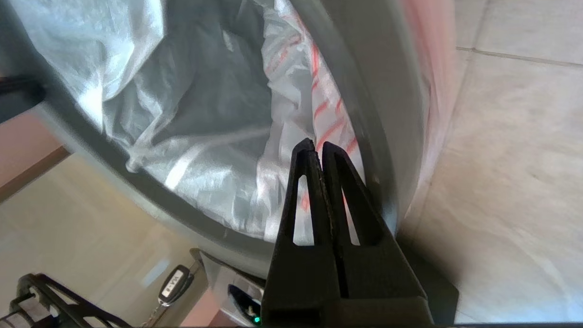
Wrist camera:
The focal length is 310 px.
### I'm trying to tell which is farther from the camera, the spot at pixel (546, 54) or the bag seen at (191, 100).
spot at pixel (546, 54)

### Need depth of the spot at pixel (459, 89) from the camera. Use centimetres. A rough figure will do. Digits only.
34

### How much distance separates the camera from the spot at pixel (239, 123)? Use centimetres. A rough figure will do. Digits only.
24

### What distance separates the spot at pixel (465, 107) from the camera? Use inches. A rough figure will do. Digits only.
14

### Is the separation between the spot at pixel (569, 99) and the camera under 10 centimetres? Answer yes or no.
no

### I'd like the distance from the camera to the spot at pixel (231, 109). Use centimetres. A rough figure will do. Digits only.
24

